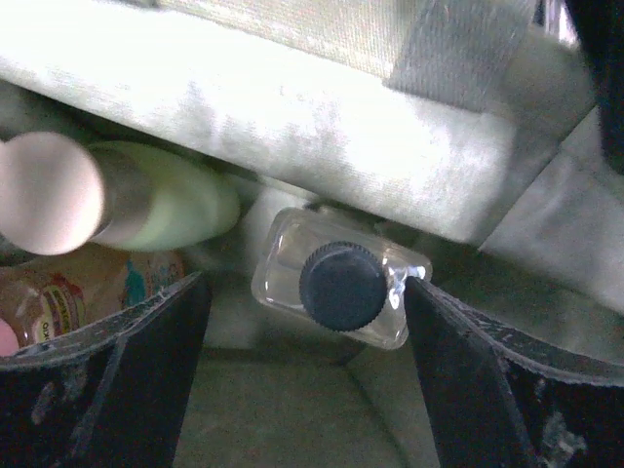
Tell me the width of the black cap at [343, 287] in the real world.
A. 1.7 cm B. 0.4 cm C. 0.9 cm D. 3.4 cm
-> D
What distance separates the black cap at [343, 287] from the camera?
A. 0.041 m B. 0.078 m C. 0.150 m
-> C
